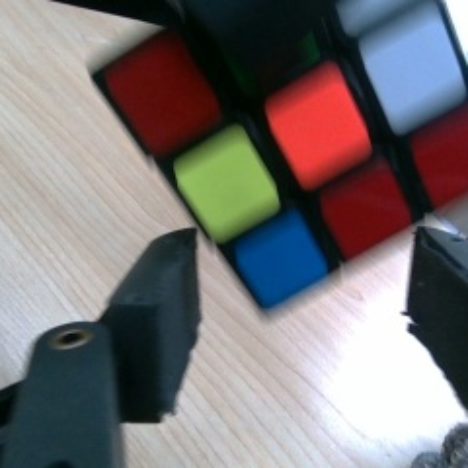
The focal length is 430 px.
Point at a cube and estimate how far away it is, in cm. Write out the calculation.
Position in the image: (297, 147)
Edges: (294, 80), (344, 173)
Size in pixels = √((344 − 294)² + (173 − 80)²) = 106 px
Physical size ≈ 2.4 cm
Distance = focal length × physical size / size in pixels = 430 × 2.4 / 106 = 9.7 cm
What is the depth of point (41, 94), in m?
0.29
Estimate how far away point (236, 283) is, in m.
0.24
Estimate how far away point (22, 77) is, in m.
0.29
